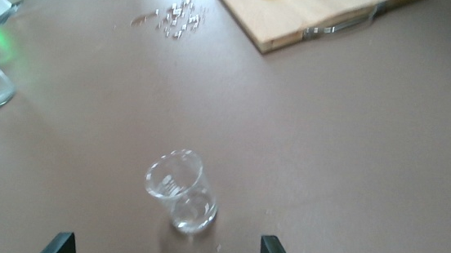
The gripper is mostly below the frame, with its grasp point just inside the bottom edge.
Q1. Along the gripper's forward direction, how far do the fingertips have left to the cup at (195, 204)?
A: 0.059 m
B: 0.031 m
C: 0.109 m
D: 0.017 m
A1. C

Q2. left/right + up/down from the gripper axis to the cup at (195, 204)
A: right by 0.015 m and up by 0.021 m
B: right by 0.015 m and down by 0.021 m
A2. B

